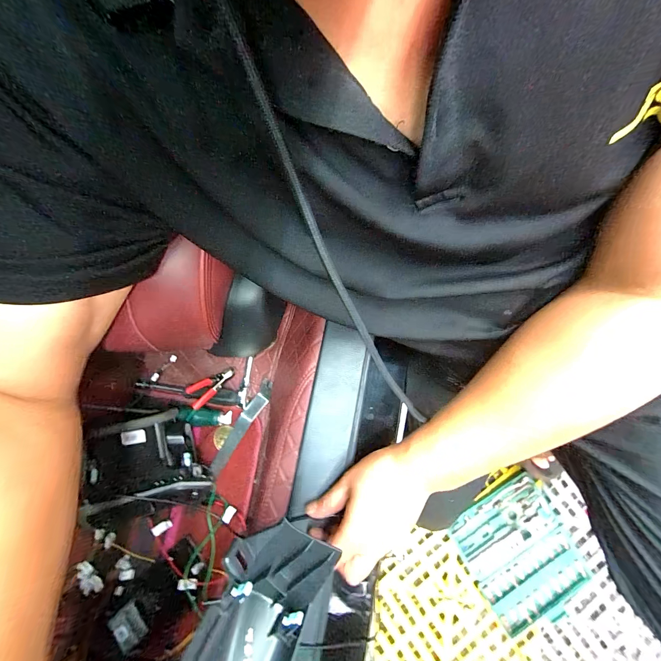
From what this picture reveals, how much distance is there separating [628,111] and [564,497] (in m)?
0.874

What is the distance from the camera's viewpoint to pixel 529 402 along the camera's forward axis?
20.0 cm

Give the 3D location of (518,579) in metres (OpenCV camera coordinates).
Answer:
(0.420, 0.557, 0.638)

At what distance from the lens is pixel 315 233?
6.11 inches

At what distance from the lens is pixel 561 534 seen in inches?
25.98

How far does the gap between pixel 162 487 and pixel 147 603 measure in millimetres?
171

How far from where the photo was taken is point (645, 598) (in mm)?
320

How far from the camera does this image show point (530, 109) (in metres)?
0.125

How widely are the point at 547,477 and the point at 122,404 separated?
898 mm

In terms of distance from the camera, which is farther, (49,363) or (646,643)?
(646,643)

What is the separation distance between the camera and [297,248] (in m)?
0.207

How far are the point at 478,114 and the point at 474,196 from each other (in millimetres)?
45

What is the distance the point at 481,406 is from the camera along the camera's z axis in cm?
23.2

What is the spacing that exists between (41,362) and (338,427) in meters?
0.275

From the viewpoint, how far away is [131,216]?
0.587ft

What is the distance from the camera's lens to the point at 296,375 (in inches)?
15.02

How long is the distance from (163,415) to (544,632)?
36.73 inches

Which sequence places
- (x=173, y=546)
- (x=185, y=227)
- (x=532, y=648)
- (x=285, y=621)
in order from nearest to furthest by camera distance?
(x=185, y=227) < (x=285, y=621) < (x=173, y=546) < (x=532, y=648)

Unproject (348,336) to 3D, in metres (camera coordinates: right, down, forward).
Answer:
(0.023, 0.008, 0.370)

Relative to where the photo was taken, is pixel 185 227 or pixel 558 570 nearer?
pixel 185 227

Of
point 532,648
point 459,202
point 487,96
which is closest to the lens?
point 487,96

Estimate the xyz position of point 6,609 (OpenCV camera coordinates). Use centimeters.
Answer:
(-18.7, 16.1, 16.4)

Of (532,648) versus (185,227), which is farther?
(532,648)
